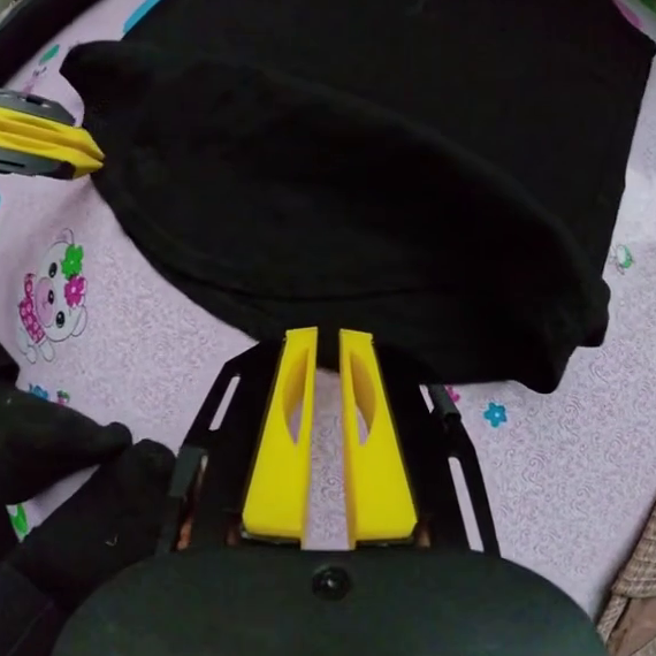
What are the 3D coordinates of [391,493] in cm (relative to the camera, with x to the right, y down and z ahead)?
(1.4, 3.6, 6.4)

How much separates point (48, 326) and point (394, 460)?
0.887 ft

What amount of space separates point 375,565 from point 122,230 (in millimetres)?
231

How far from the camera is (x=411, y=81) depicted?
0.15 meters

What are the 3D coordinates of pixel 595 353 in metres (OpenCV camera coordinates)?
(0.142, 0.014, 0.135)

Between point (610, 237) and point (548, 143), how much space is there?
0.06 meters

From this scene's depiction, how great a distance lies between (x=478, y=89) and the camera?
5.71 inches

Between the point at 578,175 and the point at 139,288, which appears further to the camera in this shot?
the point at 139,288

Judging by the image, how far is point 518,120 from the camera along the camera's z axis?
141 mm

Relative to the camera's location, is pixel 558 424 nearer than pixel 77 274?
Yes

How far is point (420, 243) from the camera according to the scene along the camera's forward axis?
15.2 cm

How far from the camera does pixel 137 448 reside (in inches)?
6.05

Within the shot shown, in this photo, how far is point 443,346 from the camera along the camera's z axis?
15.0 centimetres

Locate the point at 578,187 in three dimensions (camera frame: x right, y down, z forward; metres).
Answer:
(0.139, -0.078, 0.136)

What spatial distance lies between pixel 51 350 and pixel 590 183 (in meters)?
0.38

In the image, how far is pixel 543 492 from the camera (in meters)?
0.14

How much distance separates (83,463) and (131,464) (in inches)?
1.53

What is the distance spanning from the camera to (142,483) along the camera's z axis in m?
0.15

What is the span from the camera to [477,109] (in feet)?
0.48

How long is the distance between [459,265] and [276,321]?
0.319 ft

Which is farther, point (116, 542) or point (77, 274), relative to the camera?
point (77, 274)
